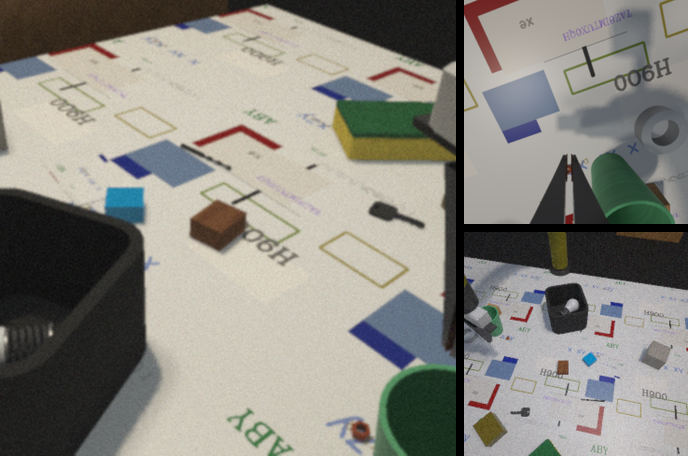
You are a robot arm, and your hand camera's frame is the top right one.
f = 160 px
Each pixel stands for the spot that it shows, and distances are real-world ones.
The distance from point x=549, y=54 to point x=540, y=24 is 1.2 in.
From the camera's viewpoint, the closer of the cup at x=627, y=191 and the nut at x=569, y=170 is the cup.
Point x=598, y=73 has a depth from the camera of 6.7 in.
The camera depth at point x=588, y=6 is 5.9 in.
